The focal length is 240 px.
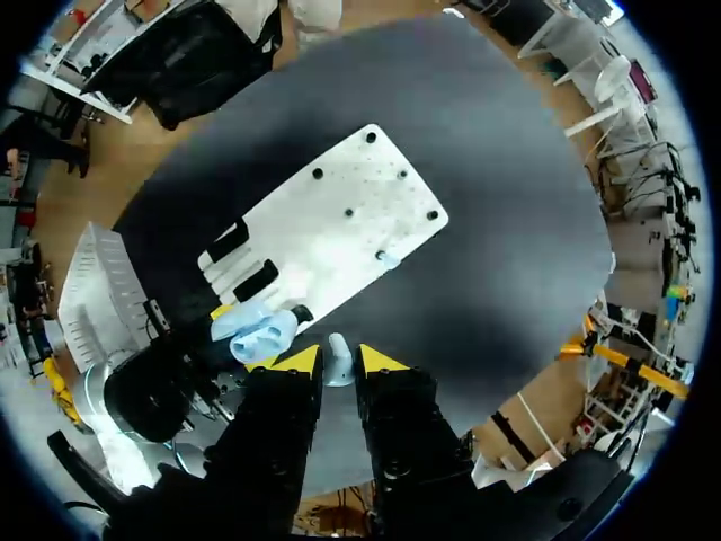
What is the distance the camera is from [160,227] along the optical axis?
0.928 feet

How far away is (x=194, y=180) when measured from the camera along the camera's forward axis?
0.280 metres

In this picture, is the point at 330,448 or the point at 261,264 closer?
the point at 261,264

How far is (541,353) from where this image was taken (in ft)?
0.968

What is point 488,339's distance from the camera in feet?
0.957

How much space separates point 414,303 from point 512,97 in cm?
40.6

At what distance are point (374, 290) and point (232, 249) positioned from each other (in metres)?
0.178

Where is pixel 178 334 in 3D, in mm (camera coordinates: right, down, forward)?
(-139, 59, 154)

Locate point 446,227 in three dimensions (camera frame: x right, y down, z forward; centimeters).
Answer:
(12.5, -4.5, 28.2)

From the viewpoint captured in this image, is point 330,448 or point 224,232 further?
point 330,448

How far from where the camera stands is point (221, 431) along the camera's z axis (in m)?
0.301

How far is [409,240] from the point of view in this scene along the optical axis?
0.907ft

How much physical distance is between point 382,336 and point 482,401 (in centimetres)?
22.6

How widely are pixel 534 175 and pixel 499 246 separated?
148mm

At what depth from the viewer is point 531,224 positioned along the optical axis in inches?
11.09

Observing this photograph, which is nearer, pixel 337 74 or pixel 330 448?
pixel 337 74

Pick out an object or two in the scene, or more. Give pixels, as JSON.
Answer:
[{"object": "small pale earbud", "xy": [339, 370]}]

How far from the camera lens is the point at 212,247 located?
253mm
